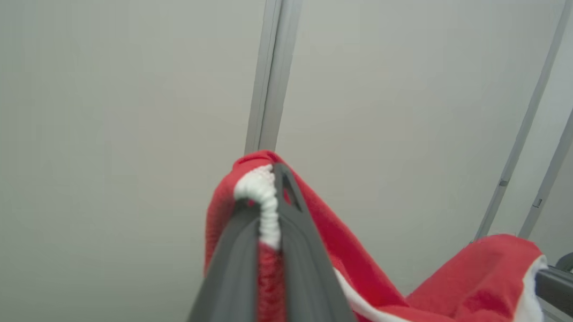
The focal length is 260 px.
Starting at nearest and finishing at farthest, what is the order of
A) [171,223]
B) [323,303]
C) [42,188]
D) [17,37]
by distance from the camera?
[323,303] < [17,37] < [42,188] < [171,223]

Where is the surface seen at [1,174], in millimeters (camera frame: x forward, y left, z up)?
(344, 408, -20)

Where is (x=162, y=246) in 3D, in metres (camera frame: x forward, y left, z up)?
(0.488, 0.234, -0.162)

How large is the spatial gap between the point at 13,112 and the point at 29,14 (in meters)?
0.13

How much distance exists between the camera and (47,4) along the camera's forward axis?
0.31 metres

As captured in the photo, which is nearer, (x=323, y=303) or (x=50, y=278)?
(x=323, y=303)

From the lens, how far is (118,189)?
1.384 ft

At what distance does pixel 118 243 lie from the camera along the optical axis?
45.0 cm

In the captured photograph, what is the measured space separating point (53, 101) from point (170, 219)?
0.26 m

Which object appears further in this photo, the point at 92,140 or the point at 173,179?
the point at 173,179

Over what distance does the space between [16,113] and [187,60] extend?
0.803 feet

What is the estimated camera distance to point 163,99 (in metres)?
0.41

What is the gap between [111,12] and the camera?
341 mm

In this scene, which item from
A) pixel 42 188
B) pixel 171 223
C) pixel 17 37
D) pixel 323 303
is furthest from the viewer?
pixel 171 223

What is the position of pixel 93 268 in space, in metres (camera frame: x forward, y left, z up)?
(0.443, 0.337, -0.189)

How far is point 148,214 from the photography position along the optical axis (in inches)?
17.99

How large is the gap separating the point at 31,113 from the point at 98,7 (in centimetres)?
17.5

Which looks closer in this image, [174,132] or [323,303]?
[323,303]

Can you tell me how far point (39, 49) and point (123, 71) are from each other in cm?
10.3

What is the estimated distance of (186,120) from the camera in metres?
0.43

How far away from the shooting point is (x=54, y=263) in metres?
0.41

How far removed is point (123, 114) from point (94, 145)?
0.07 meters

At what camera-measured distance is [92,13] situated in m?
0.33
